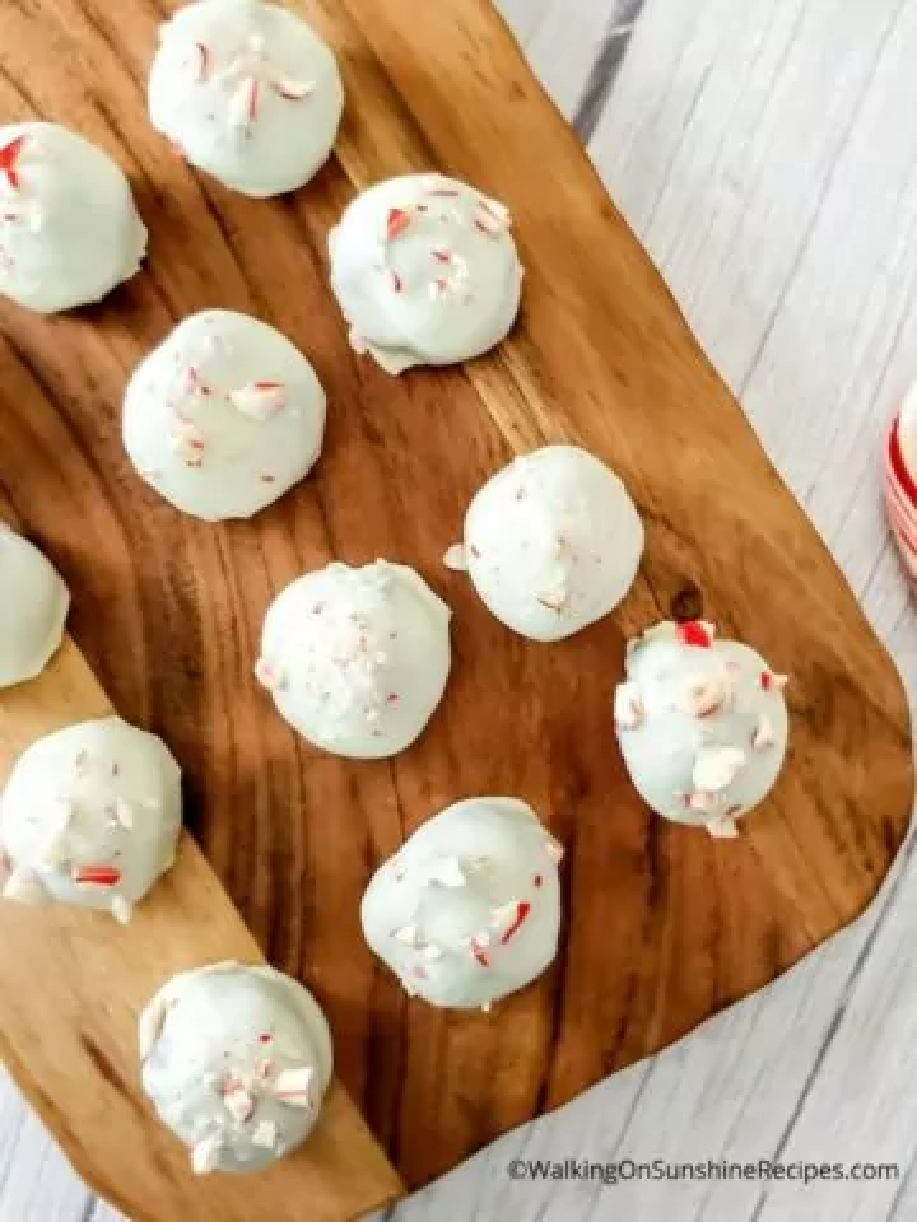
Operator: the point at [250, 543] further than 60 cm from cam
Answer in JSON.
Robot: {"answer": false}
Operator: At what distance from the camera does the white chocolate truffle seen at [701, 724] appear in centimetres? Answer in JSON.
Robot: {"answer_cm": 36.0}
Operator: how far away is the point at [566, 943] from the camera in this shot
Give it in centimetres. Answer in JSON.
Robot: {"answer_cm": 37.5}
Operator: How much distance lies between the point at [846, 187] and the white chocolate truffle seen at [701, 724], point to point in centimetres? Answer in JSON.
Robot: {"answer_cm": 12.2}
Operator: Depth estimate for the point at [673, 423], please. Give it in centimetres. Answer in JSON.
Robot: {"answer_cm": 37.4}
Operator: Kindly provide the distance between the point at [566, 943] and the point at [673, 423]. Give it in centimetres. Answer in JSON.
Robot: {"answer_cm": 8.4}
